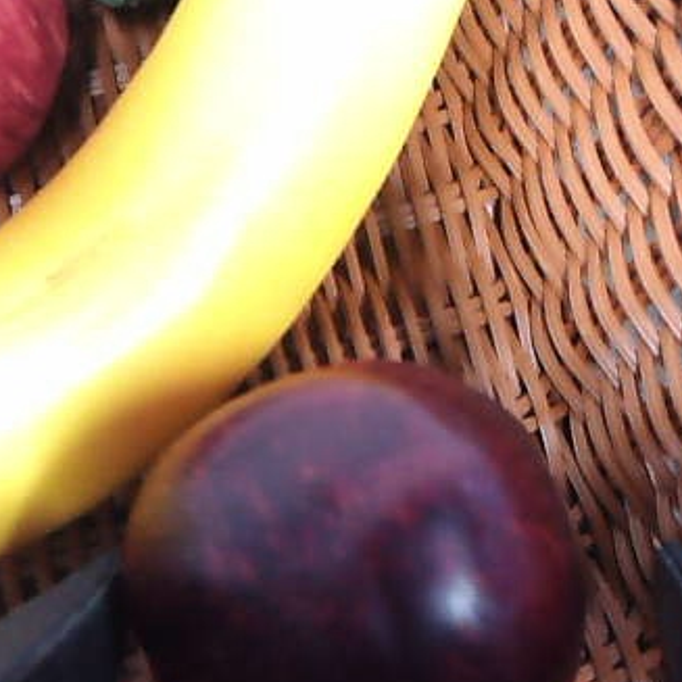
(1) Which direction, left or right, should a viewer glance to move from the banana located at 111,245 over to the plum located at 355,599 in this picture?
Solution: right
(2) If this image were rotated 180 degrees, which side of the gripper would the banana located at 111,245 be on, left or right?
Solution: right
